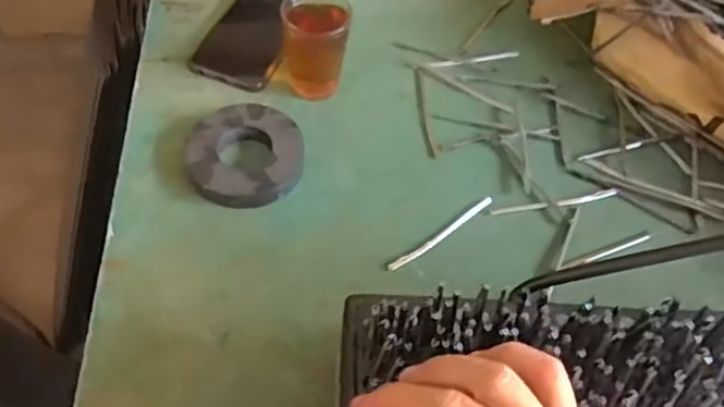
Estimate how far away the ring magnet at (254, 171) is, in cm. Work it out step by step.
Opposite edges: (183, 155), (303, 155)
Real size ≈ 9.8 cm
Size in the image = 303 - 183 = 120 px
Focal length ≈ 680 px
Distance = focal length · real size / size in the image = 680 · 9.8 / 120 = 55.5 cm
